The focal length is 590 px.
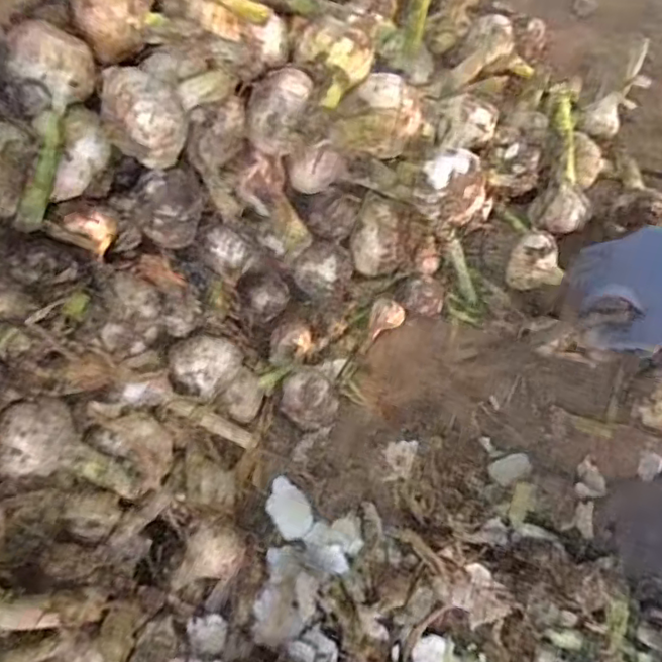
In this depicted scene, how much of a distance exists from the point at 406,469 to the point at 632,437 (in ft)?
0.632

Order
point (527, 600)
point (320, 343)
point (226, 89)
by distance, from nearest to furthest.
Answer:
point (226, 89), point (527, 600), point (320, 343)

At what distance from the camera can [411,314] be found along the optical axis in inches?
21.24

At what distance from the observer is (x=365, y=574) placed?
1.493ft

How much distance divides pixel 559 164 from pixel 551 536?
0.318 metres

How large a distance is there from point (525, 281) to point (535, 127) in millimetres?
140

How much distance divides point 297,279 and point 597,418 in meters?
0.284

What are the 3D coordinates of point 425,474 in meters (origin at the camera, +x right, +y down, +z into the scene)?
(0.078, 0.118, 0.482)

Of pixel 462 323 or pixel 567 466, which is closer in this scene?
pixel 567 466

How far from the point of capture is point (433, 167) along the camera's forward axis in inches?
17.49

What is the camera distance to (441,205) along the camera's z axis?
0.450m

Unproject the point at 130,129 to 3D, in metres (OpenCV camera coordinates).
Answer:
(-0.116, -0.117, 0.340)

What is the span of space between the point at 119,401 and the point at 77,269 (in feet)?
0.314

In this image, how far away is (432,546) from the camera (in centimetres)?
45.4

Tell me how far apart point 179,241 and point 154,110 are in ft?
0.285

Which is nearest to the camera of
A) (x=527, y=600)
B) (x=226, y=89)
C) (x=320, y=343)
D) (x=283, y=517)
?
(x=226, y=89)

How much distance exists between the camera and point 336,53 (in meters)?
0.423

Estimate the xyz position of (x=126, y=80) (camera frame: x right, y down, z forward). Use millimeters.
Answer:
(-116, -142, 332)

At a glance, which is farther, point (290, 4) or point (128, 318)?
point (290, 4)

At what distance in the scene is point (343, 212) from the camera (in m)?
0.501

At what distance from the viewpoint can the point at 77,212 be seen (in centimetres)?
36.0

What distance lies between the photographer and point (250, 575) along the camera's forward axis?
1.456 feet
